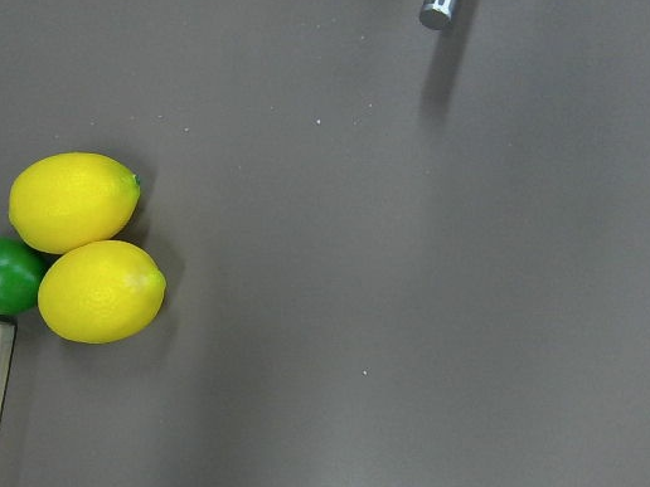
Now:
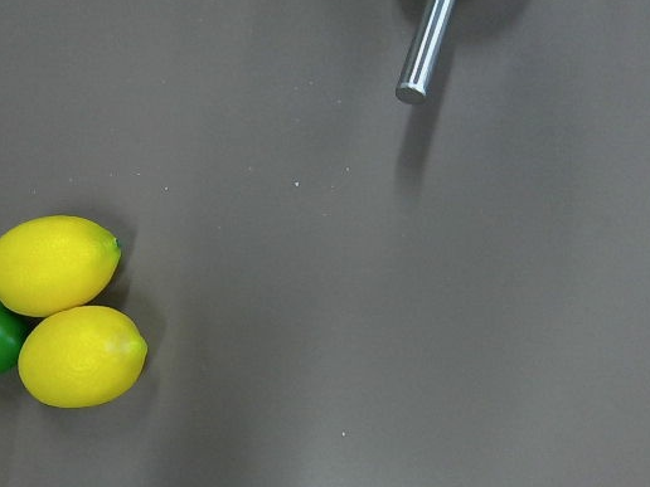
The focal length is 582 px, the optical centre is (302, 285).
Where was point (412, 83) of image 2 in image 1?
[437, 5]
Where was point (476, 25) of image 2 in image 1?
out of view
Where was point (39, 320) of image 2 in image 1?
[59, 256]
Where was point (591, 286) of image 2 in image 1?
[624, 220]
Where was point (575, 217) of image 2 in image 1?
[608, 149]
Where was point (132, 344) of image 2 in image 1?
[151, 276]
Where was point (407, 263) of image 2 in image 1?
[431, 199]
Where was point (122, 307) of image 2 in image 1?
[142, 245]
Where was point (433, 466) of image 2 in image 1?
[457, 405]
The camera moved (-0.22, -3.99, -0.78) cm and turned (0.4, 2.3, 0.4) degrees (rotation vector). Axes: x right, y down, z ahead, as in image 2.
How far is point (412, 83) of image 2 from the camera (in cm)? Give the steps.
Same point in image 1: (437, 5)
Lens distortion: small
Without the rotation = (437, 5) rotated by (-0.4, -2.3, -0.4) degrees = (410, 11)
Disparity in y = 11 − 83 = -72 px
Pixels from centre = 11 − 285 = -274 px
Depth = (focal length × move down − pixels from centre × move ahead) / disparity = (582 × (-3.99) − (-274) × (-0.78)) / (-72) = (-2322.18 − 213.72) / (-72) = -2535.9 / (-72) = 35.2 cm
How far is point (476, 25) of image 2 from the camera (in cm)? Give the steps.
Same point in image 1: out of view, so can't triangulate
Estimated depth ≈ 40.8 cm
